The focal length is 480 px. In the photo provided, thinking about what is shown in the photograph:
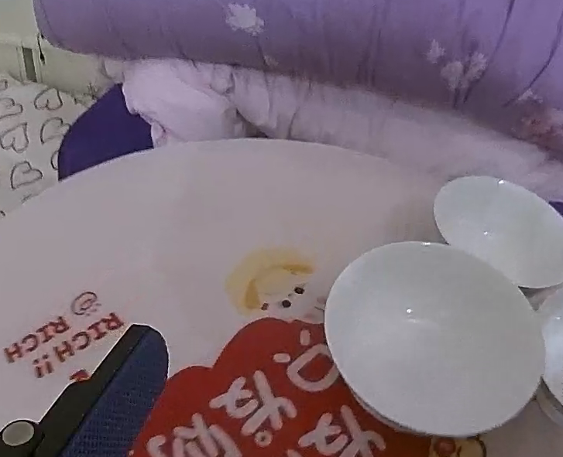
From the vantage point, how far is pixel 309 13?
0.530 metres

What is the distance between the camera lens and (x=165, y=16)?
0.574m

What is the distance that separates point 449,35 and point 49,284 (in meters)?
0.489

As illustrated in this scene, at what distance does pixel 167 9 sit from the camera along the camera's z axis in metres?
0.566

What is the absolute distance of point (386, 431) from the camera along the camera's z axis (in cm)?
27.4

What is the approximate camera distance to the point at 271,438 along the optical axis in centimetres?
26.7

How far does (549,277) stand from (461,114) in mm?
396

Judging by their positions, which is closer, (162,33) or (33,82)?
(162,33)

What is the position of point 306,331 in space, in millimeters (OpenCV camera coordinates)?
(16, 70, 323)

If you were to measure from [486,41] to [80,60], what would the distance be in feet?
3.249

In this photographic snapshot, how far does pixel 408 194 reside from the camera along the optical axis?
43.3cm

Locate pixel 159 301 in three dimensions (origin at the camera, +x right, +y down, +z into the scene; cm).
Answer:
(-8.6, 5.1, 33.0)

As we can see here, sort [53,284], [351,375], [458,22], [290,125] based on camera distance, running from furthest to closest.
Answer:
[290,125] > [458,22] > [53,284] > [351,375]

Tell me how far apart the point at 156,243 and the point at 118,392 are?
28.4 cm

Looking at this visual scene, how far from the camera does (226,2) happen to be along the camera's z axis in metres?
0.543

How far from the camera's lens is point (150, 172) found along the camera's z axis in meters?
0.420

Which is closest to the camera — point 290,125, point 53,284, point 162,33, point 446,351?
point 446,351

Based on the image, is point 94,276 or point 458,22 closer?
point 94,276

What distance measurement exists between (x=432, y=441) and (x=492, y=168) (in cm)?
52.1

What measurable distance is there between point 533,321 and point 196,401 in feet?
0.680

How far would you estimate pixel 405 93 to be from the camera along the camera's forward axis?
61.0 centimetres

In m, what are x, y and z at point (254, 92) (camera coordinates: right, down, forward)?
(-0.043, -0.199, 0.693)
